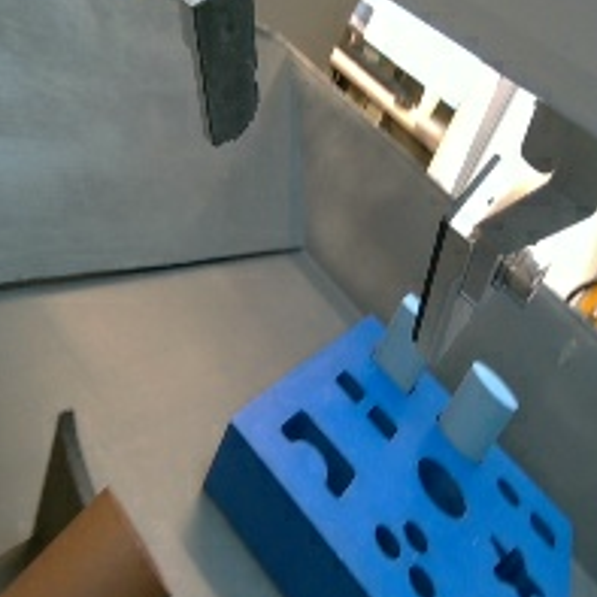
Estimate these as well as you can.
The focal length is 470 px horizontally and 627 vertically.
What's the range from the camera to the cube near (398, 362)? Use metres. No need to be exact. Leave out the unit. 0.41
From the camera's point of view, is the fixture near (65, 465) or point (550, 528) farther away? point (550, 528)
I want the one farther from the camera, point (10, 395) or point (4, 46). point (4, 46)
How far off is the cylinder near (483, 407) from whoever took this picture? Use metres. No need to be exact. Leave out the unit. 0.38
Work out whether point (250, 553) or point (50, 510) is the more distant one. point (250, 553)
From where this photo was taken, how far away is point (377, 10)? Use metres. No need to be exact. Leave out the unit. 1.99
